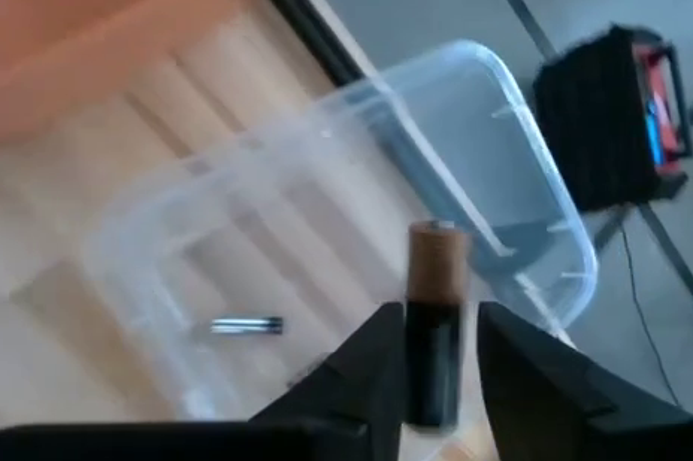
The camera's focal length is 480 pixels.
Prompt: Along the hand's own axes, what displacement gets it to the coppery battery?
Response: left 0.3 cm / up 0.7 cm / back 0.1 cm

